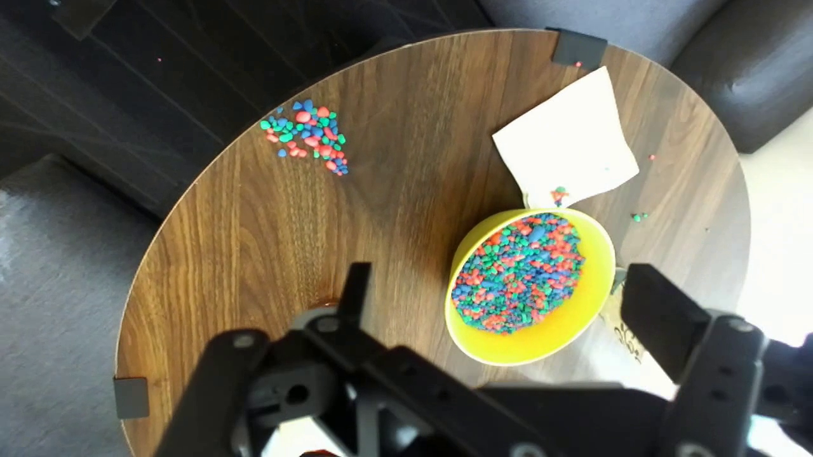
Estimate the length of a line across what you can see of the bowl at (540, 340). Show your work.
Actual size ≈ 16.6 cm
Edges: (447, 290), (612, 283)
Size in the image = √((612 − 447)² + (290 − 283)²) = 165 px
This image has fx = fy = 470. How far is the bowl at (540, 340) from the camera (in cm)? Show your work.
Distance = focal length × actual size / size in the image = 470 × 16.6 / 165 = 47.3 cm
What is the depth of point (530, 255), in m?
0.453
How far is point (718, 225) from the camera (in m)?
0.572
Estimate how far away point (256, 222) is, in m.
0.407
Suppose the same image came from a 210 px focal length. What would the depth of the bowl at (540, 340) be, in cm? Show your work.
Distance = focal length × actual size / size in the image = 210 × 16.6 / 165 = 21.1 cm
